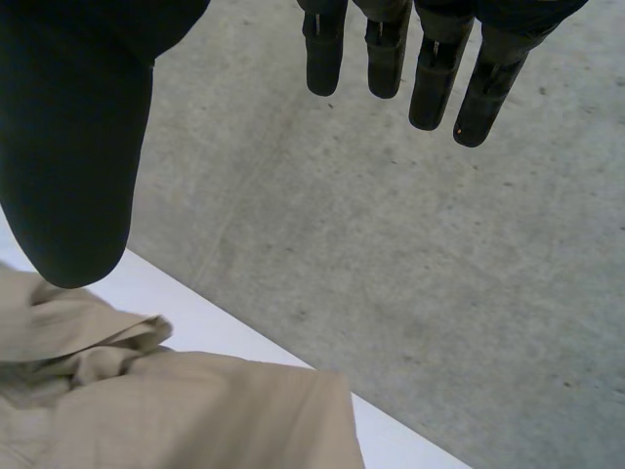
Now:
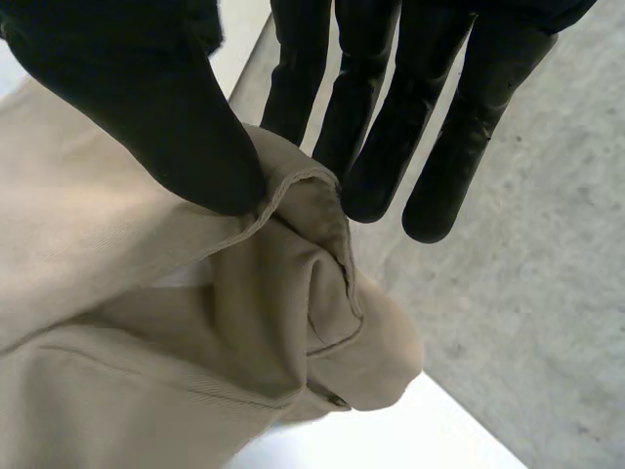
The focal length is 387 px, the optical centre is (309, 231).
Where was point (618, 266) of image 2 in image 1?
[419, 214]
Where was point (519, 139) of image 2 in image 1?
[330, 106]
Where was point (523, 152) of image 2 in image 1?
[336, 119]
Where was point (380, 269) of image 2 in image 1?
[217, 248]
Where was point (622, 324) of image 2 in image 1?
[426, 264]
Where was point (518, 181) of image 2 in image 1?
[334, 146]
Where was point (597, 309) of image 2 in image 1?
[408, 254]
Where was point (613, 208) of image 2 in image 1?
[411, 165]
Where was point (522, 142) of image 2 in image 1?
[334, 108]
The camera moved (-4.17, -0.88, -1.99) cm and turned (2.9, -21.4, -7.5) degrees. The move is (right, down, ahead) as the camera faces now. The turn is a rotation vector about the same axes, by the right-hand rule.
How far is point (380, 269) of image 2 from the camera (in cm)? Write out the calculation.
Same point in image 1: (217, 248)
Lens distortion: small
With the camera's turn undone = (217, 248) rotated by (-2.9, 21.4, 7.5) degrees = (360, 265)
Disparity in x = 360 − 380 = -20 px
Pixels from centre = 360 − 309 = 51 px
Depth = (focal length × move right − pixels from centre × move ahead) ÷ disparity = (387 × (-4.17) − 51 × (-1.99)) ÷ (-20) = (-1613.79 − (-101.49)) ÷ (-20) = -1512.3 ÷ (-20) = 75.6 cm
